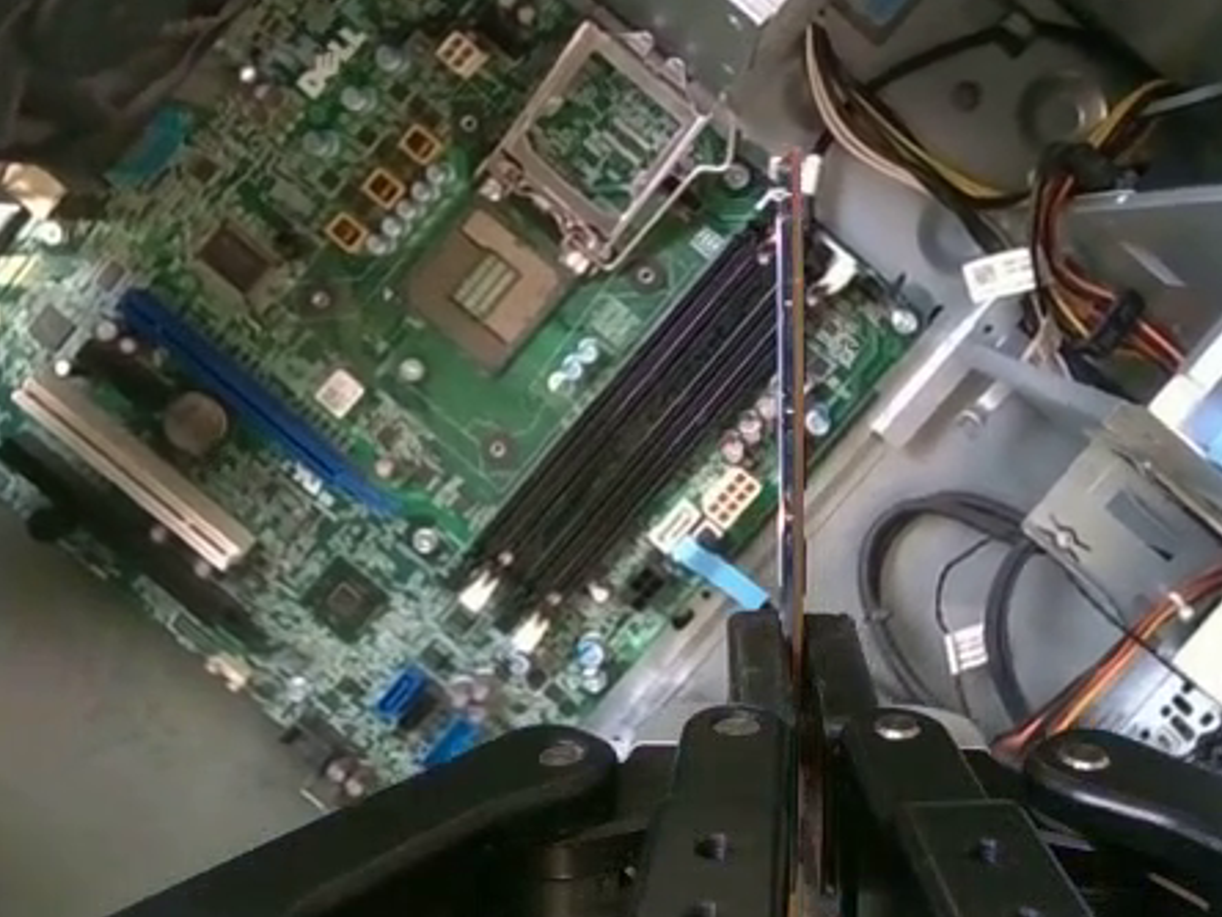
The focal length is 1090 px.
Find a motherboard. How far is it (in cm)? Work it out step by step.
Position in the image: (381, 381)
Edge pixels: (174, 632), (679, 76)
Apparent size = √((679 − 174)² + (632 − 76)²) = 751 px
Actual size ≈ 24.7 cm
Depth = focal length × actual size ÷ apparent size = 1090 × 24.7 ÷ 751 = 35.8 cm
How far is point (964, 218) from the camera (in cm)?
34.9
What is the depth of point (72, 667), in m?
0.324
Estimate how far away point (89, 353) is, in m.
0.344
